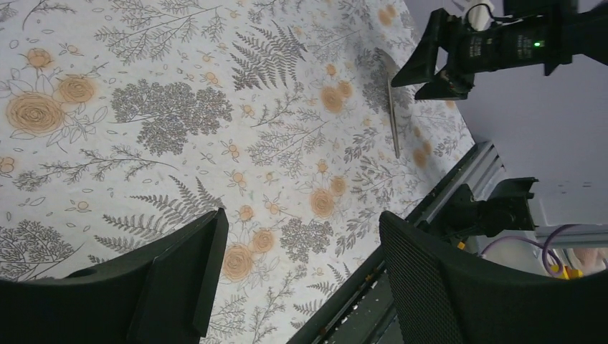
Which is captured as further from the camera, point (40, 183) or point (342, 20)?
point (342, 20)

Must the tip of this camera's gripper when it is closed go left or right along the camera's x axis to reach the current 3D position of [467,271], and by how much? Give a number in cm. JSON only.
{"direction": "right", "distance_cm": 4.0}

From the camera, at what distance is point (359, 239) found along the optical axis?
459 millimetres

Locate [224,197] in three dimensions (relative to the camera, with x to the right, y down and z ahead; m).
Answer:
(-0.094, 0.026, 0.358)

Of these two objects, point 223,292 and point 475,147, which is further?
point 475,147

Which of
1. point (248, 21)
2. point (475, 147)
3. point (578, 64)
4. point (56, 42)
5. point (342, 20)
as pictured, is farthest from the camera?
point (475, 147)

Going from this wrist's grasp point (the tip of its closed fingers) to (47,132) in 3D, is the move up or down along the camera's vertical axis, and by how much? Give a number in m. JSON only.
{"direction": "up", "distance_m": 0.058}

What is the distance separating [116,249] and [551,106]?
84.4 cm

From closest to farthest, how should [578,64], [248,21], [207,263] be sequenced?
1. [207,263]
2. [248,21]
3. [578,64]

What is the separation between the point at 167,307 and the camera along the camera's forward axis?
3.38 inches

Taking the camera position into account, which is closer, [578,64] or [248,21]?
[248,21]

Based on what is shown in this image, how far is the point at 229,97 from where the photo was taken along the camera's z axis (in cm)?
39.3

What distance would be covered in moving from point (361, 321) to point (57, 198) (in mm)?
381

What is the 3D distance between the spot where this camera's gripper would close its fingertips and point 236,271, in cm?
22.8

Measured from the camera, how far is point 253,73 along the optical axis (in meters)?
0.42

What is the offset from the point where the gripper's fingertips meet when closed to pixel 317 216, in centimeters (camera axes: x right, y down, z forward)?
(1.8, 3.8, 27.6)

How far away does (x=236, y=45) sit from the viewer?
416 millimetres

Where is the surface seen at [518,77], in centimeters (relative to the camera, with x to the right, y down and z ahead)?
(47.7, -22.1, 68.4)

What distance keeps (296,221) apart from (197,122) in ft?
0.57

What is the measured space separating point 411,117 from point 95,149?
0.53 m

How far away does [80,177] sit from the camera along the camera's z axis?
0.933 ft

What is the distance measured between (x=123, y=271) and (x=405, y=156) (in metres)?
0.55

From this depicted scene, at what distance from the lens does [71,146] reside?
0.939ft

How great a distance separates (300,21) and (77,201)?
1.326ft

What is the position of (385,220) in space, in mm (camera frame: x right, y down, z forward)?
(35, 20, 137)

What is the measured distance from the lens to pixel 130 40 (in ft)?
1.11

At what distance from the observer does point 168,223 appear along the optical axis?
31.8 centimetres
